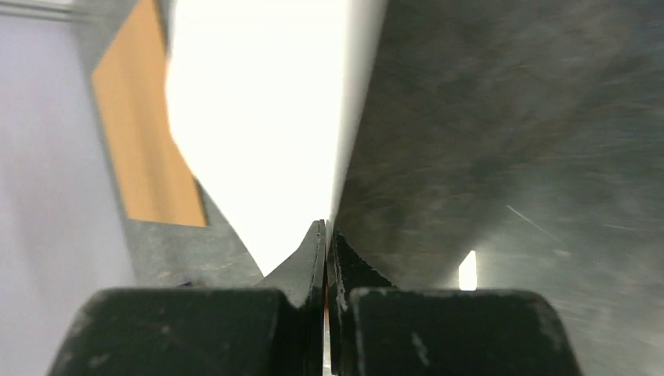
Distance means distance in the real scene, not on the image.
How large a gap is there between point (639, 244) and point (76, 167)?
0.991 meters

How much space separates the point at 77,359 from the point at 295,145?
26.2 cm

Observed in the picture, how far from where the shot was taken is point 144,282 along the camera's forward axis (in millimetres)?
761

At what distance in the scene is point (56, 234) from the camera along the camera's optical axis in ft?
2.555

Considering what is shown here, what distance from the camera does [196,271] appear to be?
1.681ft

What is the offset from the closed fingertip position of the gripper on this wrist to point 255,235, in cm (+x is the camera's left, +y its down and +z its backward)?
(7.9, 3.3, -21.6)

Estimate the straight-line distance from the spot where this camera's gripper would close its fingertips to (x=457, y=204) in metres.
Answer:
0.086

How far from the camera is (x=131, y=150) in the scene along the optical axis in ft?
1.972

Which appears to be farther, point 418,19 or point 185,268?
point 185,268

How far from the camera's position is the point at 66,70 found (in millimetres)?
783

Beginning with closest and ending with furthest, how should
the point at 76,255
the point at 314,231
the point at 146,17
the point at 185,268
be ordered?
the point at 314,231 → the point at 146,17 → the point at 185,268 → the point at 76,255

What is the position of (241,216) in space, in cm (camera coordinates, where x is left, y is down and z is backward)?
(9.9, 3.1, -37.9)

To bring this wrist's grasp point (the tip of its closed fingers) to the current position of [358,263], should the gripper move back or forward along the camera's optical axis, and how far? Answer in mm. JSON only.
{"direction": "back", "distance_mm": 55}

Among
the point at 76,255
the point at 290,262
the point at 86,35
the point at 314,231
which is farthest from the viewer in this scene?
the point at 76,255

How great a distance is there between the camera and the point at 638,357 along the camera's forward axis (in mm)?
149

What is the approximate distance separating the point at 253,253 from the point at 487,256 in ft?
0.847

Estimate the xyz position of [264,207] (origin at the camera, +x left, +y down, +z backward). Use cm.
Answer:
(6.7, 1.9, -34.4)

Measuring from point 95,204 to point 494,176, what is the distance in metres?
0.933

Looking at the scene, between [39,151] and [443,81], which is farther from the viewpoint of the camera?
[39,151]

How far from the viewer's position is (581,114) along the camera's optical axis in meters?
0.144

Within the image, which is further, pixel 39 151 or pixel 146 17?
pixel 39 151

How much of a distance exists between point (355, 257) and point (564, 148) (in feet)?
0.384

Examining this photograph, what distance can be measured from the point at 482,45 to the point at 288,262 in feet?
0.472

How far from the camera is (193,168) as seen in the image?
436mm

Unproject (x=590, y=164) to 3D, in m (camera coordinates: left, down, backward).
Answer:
(-0.113, -0.011, -0.146)

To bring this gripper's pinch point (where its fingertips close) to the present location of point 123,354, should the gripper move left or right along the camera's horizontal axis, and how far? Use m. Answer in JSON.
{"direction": "left", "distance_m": 0.017}

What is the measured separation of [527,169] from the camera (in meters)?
0.164
